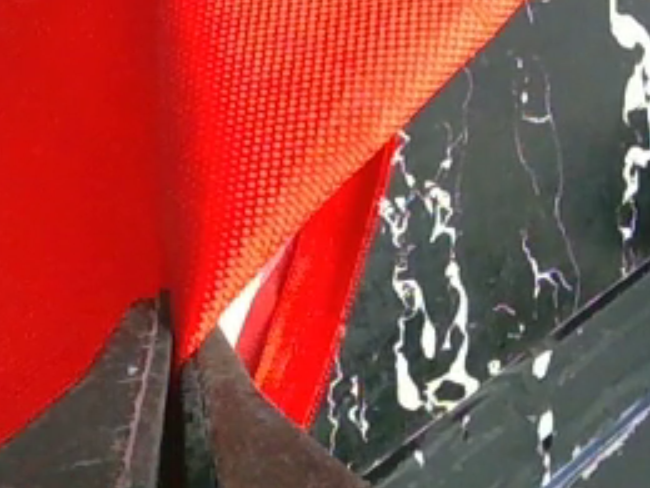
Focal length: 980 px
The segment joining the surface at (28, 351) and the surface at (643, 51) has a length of 32.4 centimeters.
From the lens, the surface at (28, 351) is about 16.3 centimeters away.
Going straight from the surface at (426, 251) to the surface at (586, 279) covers 10.0 centimeters.
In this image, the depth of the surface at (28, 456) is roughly 8.6 centimeters.
